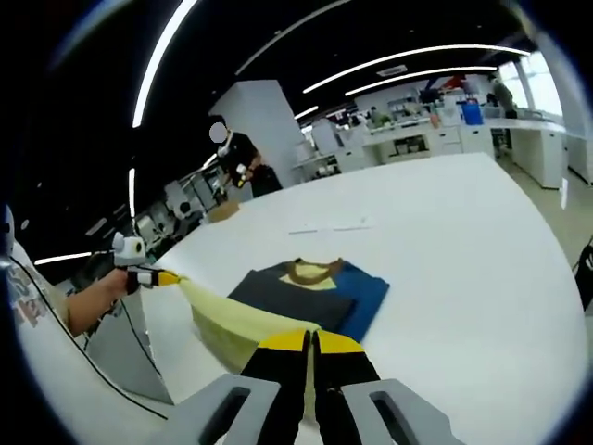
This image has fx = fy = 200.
Could you check if the surface at (384, 336) is closer to the camera than 0.3 m? (yes/no)
yes
Quick check: how far is the surface at (208, 262) from the surface at (395, 321)? Round it.
around 0.73 m
How far does the camera sit from the surface at (144, 210)? Round it.
around 4.03 m
What's nearer the camera in this picture, the surface at (425, 196) or the surface at (208, 262)?
the surface at (425, 196)
